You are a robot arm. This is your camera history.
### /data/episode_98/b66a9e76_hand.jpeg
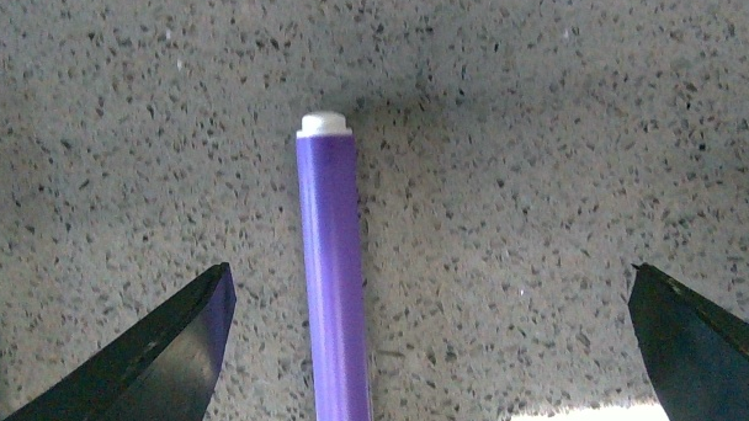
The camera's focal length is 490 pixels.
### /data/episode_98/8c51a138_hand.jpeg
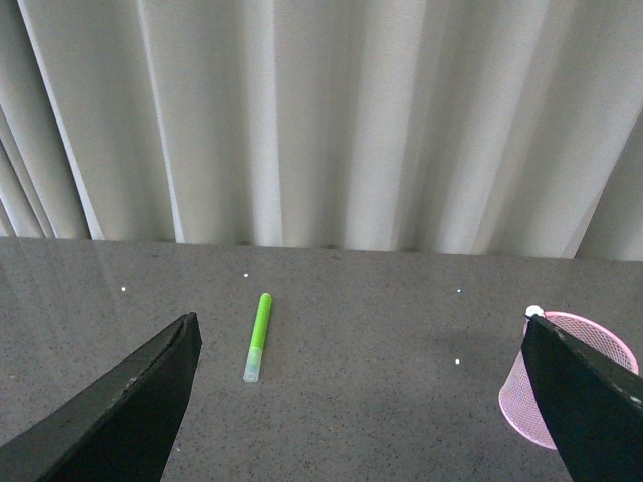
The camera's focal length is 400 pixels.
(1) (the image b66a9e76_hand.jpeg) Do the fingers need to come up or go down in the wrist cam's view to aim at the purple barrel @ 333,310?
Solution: Should be down.
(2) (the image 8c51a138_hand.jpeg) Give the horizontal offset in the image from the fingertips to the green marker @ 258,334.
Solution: Should be 3.2 inches to the left.
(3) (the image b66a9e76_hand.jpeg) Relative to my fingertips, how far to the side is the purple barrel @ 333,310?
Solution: 0.9 inches to the left or so.
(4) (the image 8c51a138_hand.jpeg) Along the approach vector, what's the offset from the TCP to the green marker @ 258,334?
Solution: 10.9 inches more.
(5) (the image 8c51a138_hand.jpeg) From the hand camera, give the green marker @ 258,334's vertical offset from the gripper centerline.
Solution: Looks like 10.0 inches down.
